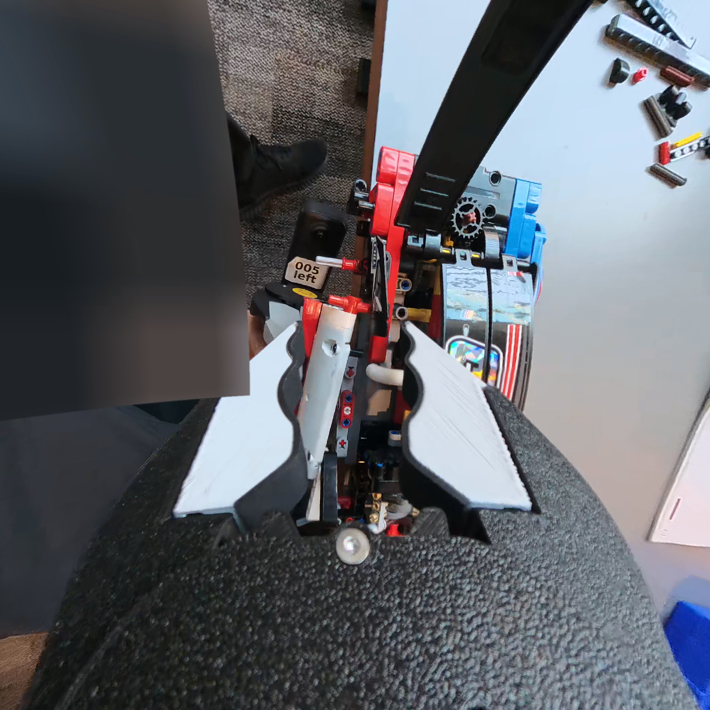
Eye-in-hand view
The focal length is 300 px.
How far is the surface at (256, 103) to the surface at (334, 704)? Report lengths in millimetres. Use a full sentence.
The distance separating the surface at (256, 103) and the surface at (334, 704) is roughly 1000 mm.

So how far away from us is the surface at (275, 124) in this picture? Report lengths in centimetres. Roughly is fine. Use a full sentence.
The distance between the lens and the surface at (275, 124) is 76 cm.

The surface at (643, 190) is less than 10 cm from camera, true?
No

